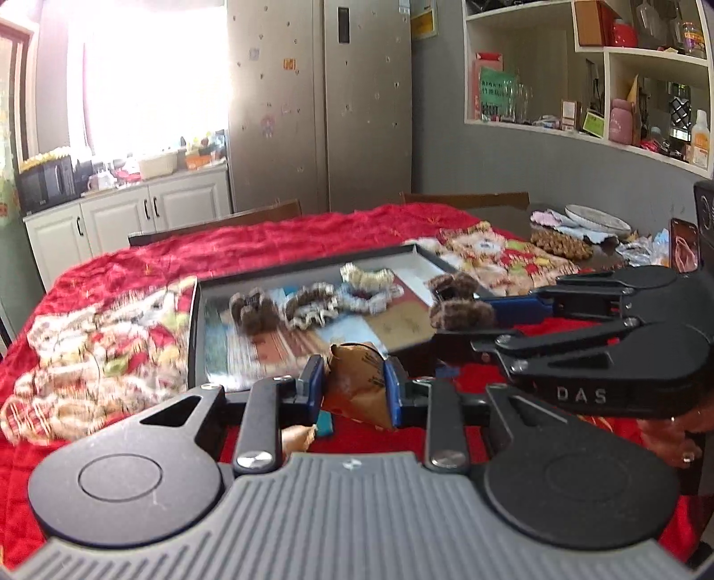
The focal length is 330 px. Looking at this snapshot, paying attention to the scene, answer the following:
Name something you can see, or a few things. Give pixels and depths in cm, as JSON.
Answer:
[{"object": "red tablecloth", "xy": [267, 245], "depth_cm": 57.0}, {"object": "folded brown paper packet", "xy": [357, 379], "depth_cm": 13.5}, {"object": "pale scrunchie", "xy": [368, 285], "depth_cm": 38.9}, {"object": "shallow black-rimmed tray", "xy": [194, 330], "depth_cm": 31.0}, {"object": "brown-and-white scrunchie", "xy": [312, 308], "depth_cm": 38.6}]

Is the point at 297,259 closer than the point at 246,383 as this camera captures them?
No

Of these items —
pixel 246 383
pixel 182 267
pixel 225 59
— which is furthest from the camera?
pixel 225 59

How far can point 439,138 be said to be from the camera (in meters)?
1.484

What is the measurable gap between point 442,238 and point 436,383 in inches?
21.23

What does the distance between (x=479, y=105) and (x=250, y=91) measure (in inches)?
38.40

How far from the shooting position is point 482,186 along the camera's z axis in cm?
131.0

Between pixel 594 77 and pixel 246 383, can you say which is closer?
pixel 246 383

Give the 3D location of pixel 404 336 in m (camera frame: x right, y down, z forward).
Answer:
(0.053, 0.055, 0.342)

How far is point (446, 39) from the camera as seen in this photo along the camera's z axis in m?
1.230

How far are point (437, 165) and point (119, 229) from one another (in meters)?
1.740

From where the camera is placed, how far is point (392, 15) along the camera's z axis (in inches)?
48.97

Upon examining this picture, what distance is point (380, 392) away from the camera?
133 mm

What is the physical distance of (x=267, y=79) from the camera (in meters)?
1.202

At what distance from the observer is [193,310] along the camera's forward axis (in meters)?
0.331

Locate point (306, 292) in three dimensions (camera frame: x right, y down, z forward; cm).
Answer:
(-5.7, 1.0, 40.2)

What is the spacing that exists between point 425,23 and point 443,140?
681 mm

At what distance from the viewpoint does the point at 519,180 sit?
1116 mm
